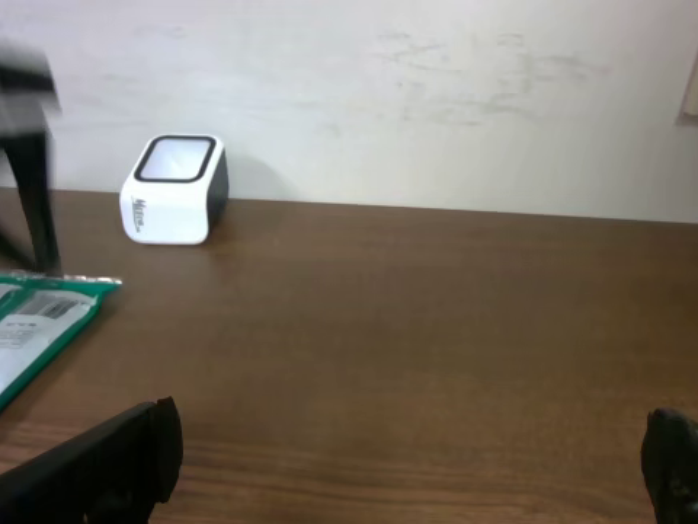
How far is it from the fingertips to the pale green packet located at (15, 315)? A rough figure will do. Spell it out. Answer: Four hundred five millimetres
